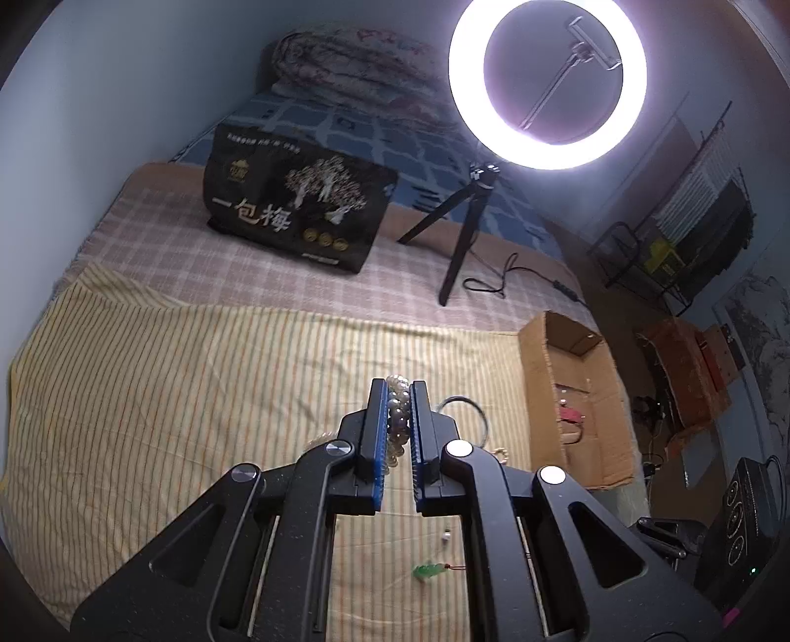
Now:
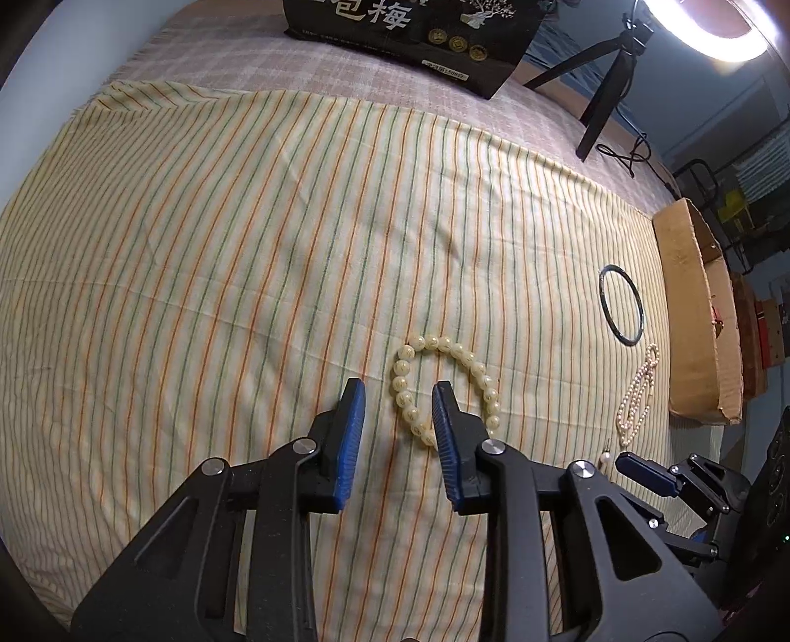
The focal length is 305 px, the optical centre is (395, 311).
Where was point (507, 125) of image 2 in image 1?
[367, 299]
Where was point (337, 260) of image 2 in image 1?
[243, 428]
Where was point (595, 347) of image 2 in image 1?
hidden
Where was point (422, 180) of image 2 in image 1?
[291, 371]
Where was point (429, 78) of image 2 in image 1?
[309, 267]
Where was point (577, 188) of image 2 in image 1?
[423, 342]
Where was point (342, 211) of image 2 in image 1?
[244, 397]
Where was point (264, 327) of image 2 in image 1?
[209, 463]
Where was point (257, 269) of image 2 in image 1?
[202, 433]
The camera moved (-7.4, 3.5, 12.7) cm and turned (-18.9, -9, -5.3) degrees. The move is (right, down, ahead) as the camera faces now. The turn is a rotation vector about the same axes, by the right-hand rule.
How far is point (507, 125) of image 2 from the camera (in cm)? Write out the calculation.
Same point in image 1: (367, 299)
Lens distortion: too large to triangulate
Depth ≈ 23.3 cm
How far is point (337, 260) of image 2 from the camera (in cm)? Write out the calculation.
Same point in image 1: (243, 428)
Lens distortion: too large to triangulate
Depth ≈ 14.8 cm
